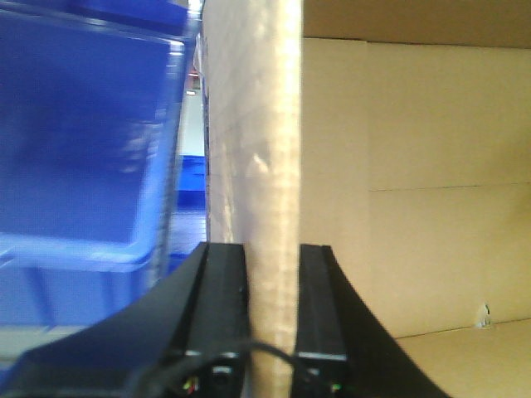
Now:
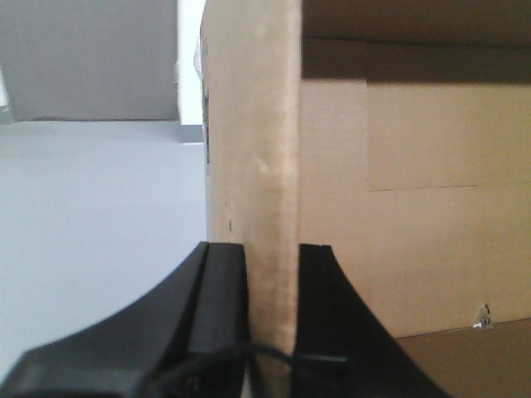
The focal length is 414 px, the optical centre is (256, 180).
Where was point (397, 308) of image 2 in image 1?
[395, 309]
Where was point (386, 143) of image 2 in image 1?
[385, 143]
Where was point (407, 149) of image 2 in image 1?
[406, 150]
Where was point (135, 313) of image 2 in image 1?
on the gripper
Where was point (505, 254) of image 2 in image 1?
[504, 254]
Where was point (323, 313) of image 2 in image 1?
on the gripper
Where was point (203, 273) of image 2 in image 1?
on the gripper
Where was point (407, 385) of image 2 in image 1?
on the gripper
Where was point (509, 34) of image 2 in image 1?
[507, 35]
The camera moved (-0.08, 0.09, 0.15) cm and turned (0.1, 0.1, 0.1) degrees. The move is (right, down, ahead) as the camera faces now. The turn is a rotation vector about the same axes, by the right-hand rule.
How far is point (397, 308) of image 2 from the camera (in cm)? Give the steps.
Same point in image 1: (395, 309)
Lens distortion: small
Corrected for the turn = (395, 309) rotated by (-0.1, -0.1, -0.1) degrees = (394, 309)
Shift in x = 394 - 397 = -3 px, too small to triangulate
Estimated depth ≈ 35.5 cm
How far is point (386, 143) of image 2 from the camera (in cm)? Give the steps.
Same point in image 1: (385, 143)
Lens distortion: small
Corrected for the turn = (385, 143) rotated by (-0.1, -0.1, -0.1) degrees = (384, 144)
Shift in x = 384 - 386 = -2 px, too small to triangulate
Estimated depth ≈ 35.8 cm
